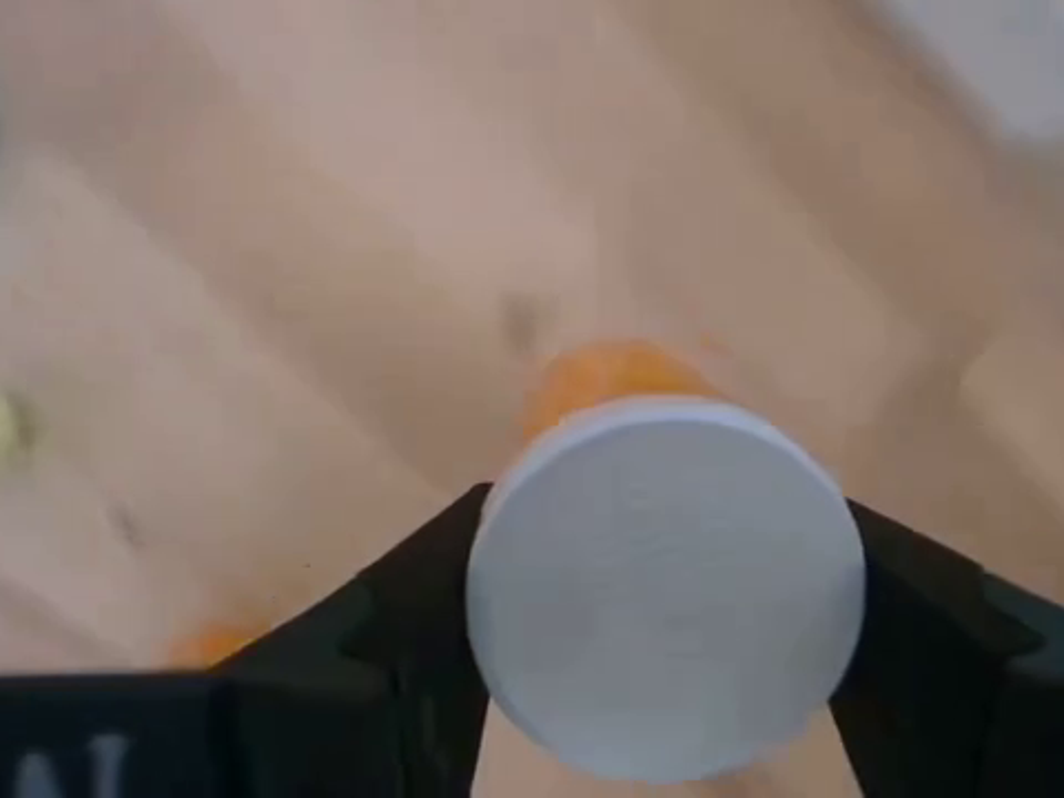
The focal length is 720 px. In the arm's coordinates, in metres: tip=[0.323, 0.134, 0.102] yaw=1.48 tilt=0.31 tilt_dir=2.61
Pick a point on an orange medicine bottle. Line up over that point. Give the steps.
Orange medicine bottle: at (666, 581)
Going straight down, the gripper lands at: (662, 521)
Error right in the picture ≈ -0.006 m
Error up in the picture ≈ 0.001 m
Picture right, in the arm's axes = (cos(yaw), sin(yaw)) = (cos(1.48), sin(1.48)) = (0.091, 0.996)
Picture up, in the arm's axes = (-sin(yaw), cos(yaw)) = (-0.996, 0.091)
Move = error right · picture right + error up · picture up = -0.006 · (0.091, 0.996) + 0.001 · (-0.996, 0.091) = (-0.002, -0.006) m
Goal = tip + move = (0.323, 0.134) + (-0.002, -0.006) = (0.321, 0.128) m
Distance to move = √((-0.002)² + (-0.006)²) = 0.006 m
Lined up before moving (within 0.02 m)? 0.006 < 0.02, so yes
